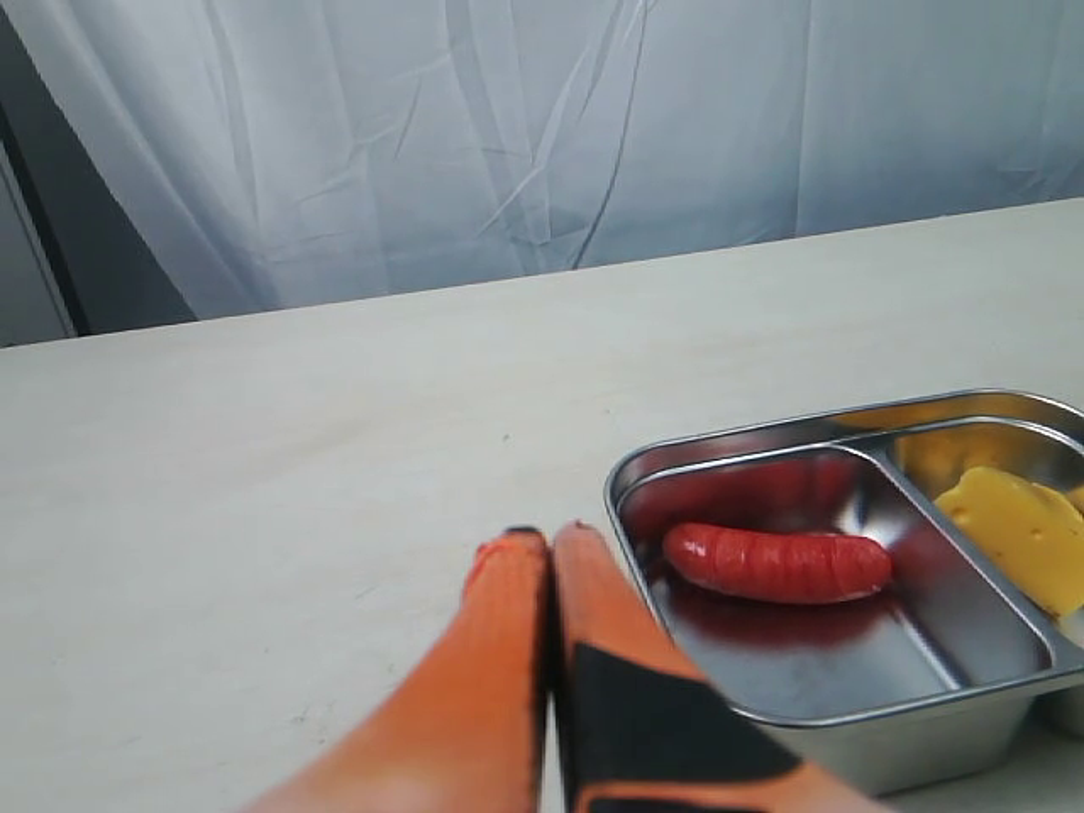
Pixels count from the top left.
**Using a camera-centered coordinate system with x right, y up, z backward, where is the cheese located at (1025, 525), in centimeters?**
(19.4, -6.3, -33.7)

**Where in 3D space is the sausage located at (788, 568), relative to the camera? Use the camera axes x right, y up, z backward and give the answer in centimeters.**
(10.4, -8.3, -34.8)

